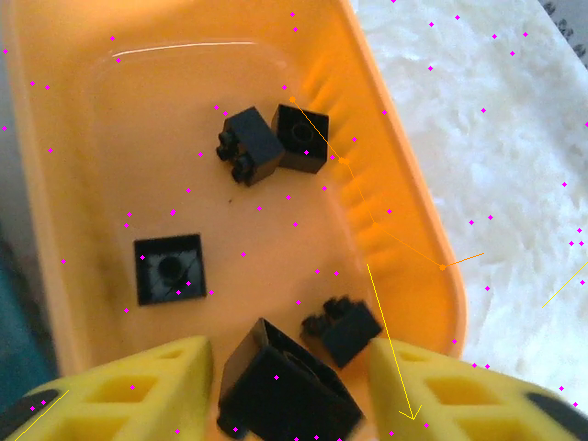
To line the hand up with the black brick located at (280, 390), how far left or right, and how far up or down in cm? left 0.3, down 0.5
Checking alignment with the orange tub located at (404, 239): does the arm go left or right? right
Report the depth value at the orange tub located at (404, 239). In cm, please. 18.9
